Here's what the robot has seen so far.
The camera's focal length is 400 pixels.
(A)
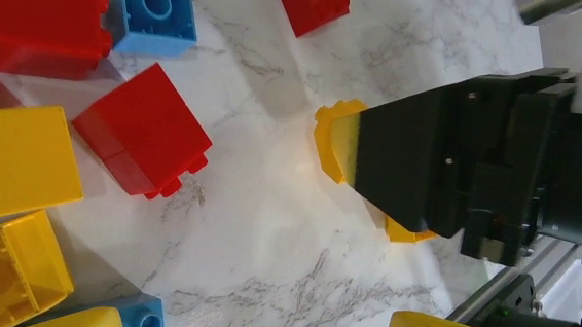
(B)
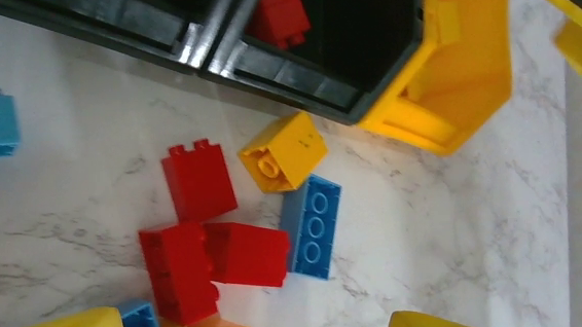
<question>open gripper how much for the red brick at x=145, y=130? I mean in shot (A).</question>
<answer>1.6 inches</answer>
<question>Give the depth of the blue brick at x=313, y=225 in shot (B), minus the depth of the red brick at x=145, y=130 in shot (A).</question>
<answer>4.5 inches</answer>
